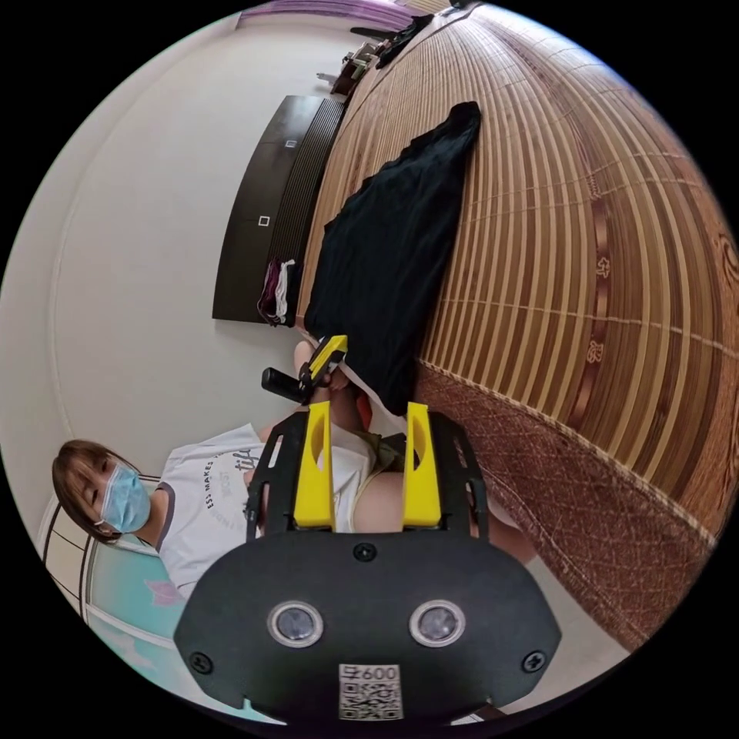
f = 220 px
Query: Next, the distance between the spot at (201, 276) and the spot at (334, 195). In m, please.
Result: 1.898 m
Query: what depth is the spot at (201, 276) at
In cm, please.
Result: 185.3 cm
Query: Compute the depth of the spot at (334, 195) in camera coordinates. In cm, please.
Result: 100.6 cm
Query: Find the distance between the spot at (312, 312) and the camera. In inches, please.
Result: 43.8 in
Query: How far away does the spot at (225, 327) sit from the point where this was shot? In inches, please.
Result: 85.3 in
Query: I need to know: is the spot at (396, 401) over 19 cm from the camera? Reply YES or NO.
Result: YES
